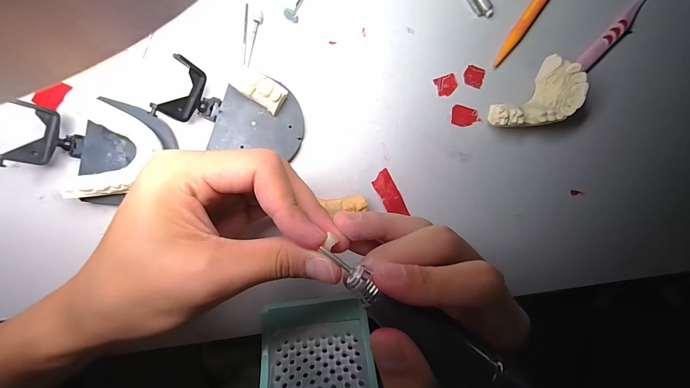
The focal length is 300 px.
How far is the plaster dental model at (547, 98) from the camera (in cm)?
21.9
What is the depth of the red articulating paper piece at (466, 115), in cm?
22.8
